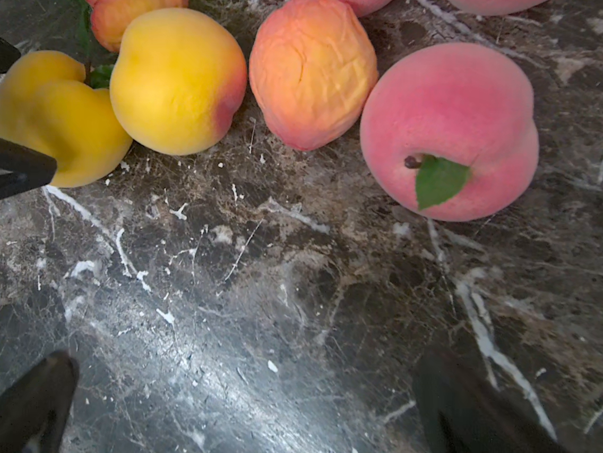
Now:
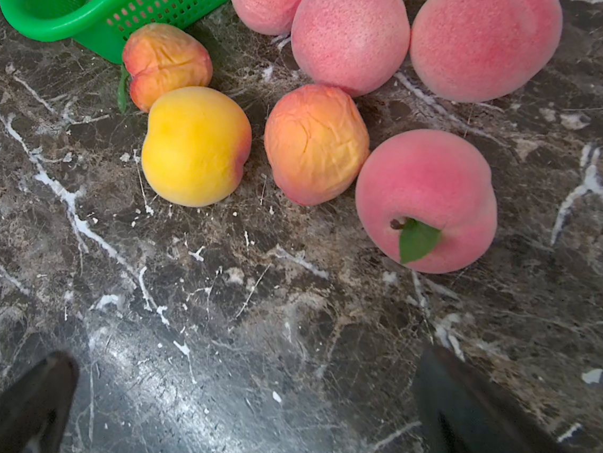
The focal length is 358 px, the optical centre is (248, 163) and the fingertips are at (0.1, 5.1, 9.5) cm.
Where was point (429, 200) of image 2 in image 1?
[456, 128]
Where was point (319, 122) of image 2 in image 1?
[315, 39]
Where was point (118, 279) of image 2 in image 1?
[93, 244]
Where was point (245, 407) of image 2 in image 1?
[237, 378]
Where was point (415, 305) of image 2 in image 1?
[431, 260]
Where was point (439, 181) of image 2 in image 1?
[468, 103]
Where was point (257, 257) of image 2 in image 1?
[247, 213]
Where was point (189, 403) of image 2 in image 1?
[176, 375]
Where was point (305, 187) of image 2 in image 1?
[305, 125]
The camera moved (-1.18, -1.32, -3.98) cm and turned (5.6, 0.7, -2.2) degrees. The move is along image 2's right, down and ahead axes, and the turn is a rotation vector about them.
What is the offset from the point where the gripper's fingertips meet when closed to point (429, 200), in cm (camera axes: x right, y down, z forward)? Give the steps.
In image 1: (456, 128)
Lens distortion: small, but non-square pixels can throw off triangulation
Depth ~ 18.5 cm
Right of the camera = (x - centre x) * depth / focal length = (429 - 248) * 18.5 / 358 = 9.4 cm
Down from the camera = (y - centre y) * depth / focal length = (200 - 163) * 18.5 / 358 = 1.9 cm
From the fingertips = (right, down, depth) - fingertips = (9.4, 1.9, 18.5) - (0.1, 5.1, 9.5) = (9.3, -3.2, 9.0) cm
Is that point where the fingertips would close? no
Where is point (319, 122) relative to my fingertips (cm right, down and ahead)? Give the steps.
In image 1: (315, 39)
Lens distortion: small, but non-square pixels can throw off triangulation
Depth ~ 21.5 cm
Right of the camera ~ 4.3 cm
Down from the camera ~ -2.3 cm
From the fingertips = (right, down, depth) - fingertips = (4.3, -2.3, 21.5) - (0.1, 5.1, 9.5) = (4.2, -7.4, 12.0) cm
Is that point where the fingertips would close? no
